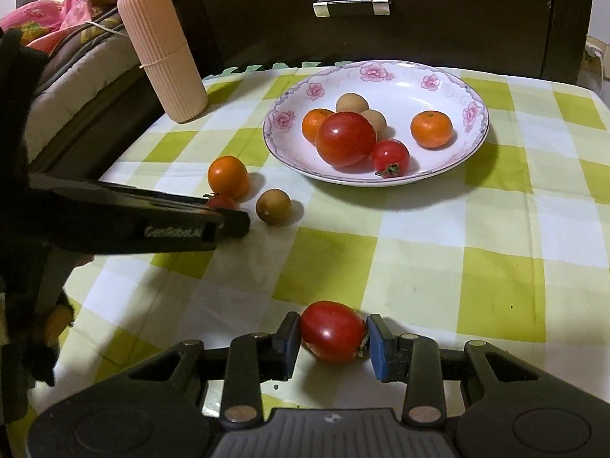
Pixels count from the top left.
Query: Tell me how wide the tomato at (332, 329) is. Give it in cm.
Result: approx. 2.9 cm
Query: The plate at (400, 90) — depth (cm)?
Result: approx. 27.3 cm
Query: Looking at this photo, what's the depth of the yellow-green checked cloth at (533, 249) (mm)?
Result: approx. 172 mm
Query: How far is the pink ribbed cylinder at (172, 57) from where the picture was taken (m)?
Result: approx. 0.260 m
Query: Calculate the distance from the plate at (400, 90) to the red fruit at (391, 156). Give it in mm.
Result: approx. 123 mm
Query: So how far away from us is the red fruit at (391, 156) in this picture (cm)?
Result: approx. 19.7 cm
